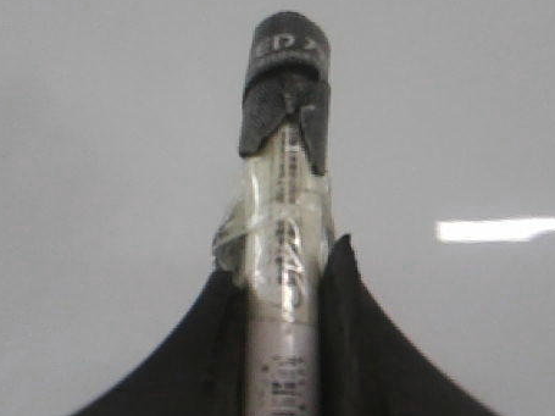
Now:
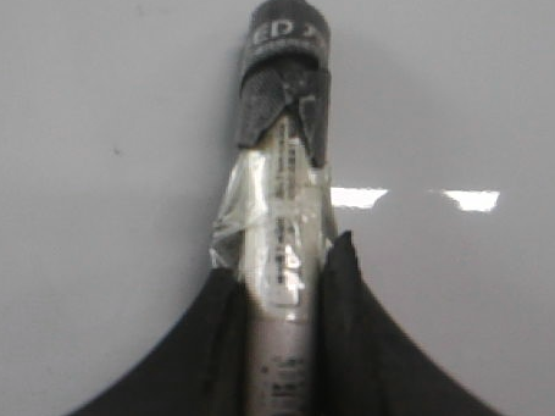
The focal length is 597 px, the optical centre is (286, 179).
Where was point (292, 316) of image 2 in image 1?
moved
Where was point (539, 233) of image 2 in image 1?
[512, 282]
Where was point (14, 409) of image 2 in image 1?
hidden
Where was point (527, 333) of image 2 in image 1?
[509, 335]
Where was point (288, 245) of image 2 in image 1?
moved
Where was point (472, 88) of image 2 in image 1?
[469, 207]
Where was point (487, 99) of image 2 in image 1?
[477, 212]
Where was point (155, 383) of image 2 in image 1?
on the gripper
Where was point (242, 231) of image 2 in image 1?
moved
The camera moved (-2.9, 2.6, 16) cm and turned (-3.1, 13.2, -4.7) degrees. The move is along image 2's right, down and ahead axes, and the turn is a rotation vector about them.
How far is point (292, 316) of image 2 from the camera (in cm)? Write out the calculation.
Same point in image 1: it moved, so can't triangulate
Estimated depth ≈ 10.9 cm
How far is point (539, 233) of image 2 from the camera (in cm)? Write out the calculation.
Same point in image 1: (512, 282)
Lens distortion: small
With the camera's turn undone = (512, 282) rotated by (3.1, -13.2, 4.7) degrees = (357, 256)
Disparity in x = 357 - 539 = -182 px
Pixels from centre = 357 - 286 = 71 px
Depth = (focal length · move right - pixels from centre · move ahead) / disparity = (597 · (-2.9) - 71 · 16) / (-182) = (-1731.3 - 1136) / (-182) = -2867.3 / (-182) = 15.8 cm
